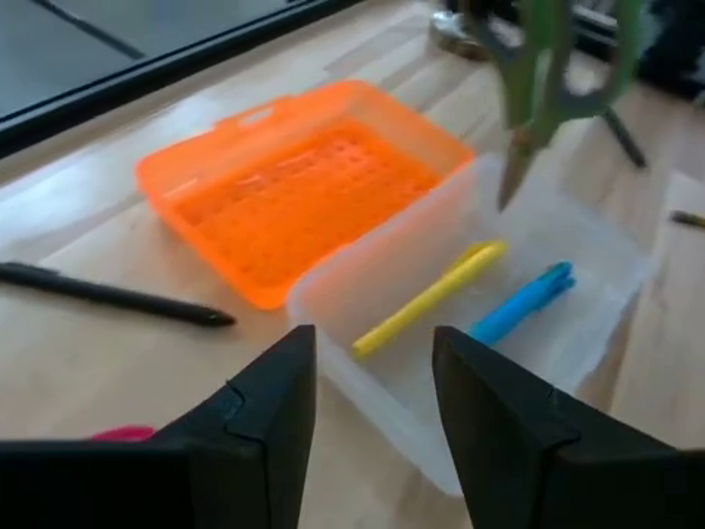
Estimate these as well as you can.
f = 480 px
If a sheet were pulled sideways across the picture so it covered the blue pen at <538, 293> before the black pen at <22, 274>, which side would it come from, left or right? Right.
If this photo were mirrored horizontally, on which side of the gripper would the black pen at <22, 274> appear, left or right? Right.
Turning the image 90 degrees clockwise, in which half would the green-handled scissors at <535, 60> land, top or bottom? Bottom.
